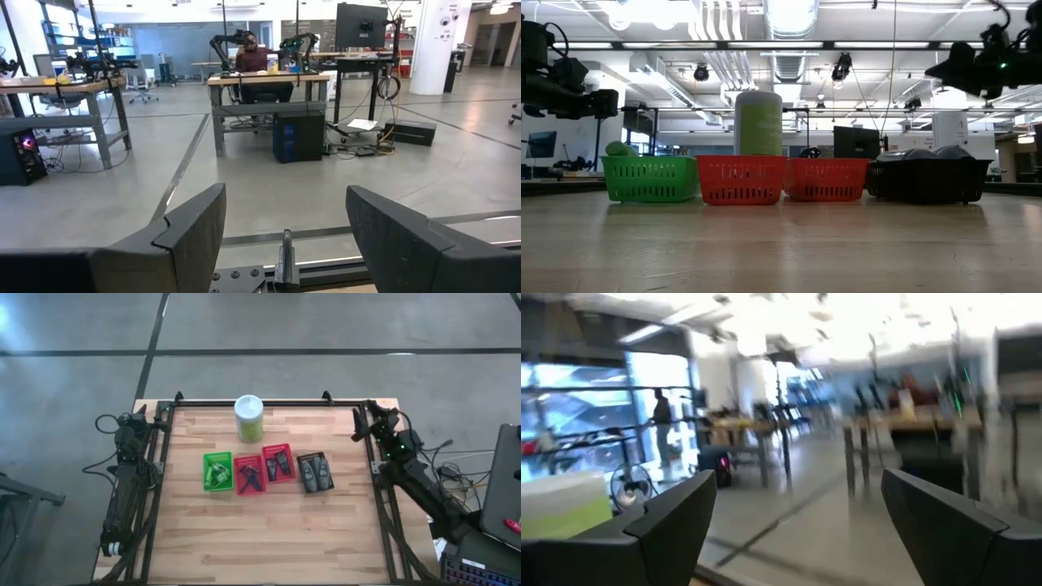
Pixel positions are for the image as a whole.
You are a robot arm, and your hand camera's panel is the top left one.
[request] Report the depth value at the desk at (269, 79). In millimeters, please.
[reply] ~2483 mm
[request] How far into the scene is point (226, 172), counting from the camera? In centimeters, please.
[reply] ~253.4 cm
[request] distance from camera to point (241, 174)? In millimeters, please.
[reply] ~2463 mm
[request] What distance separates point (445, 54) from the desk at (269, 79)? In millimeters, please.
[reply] ~3852 mm
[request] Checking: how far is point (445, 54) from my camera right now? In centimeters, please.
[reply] ~452.2 cm
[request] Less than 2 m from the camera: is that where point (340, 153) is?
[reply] nope
